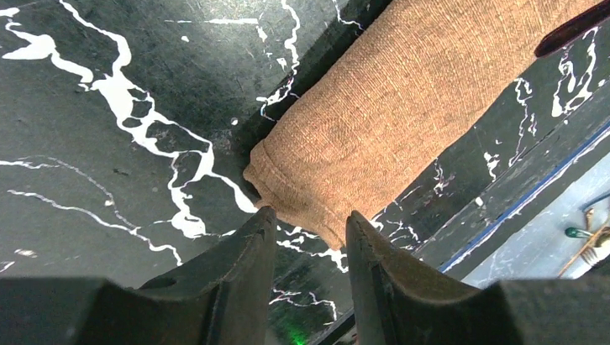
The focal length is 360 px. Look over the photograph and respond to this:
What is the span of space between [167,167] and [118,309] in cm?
12.3

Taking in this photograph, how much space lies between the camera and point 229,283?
7.3 centimetres

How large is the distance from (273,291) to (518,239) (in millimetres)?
306

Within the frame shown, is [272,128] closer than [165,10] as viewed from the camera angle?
No

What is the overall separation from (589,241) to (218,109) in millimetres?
625

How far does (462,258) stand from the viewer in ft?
1.155

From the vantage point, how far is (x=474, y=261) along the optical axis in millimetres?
371

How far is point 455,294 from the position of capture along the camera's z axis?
6.9cm

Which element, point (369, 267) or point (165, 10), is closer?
point (369, 267)

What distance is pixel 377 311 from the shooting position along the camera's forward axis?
72 mm

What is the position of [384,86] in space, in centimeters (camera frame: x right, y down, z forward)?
(3.1, -3.4, 14.1)

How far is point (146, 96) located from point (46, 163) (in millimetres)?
43

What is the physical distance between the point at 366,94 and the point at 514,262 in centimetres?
41.1

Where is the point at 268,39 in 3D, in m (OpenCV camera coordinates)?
(-0.014, -0.051, 0.140)

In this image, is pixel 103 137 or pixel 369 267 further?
pixel 103 137

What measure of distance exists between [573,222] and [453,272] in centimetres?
22.4

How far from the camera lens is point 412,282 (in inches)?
2.89

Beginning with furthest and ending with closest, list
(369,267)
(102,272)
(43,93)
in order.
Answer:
(102,272)
(43,93)
(369,267)

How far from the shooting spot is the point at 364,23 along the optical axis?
154 millimetres

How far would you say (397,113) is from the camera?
5.92 inches

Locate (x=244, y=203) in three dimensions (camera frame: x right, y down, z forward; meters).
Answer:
(-0.030, 0.016, 0.185)

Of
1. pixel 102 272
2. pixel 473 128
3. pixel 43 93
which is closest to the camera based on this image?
pixel 43 93

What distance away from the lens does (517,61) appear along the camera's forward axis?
151mm
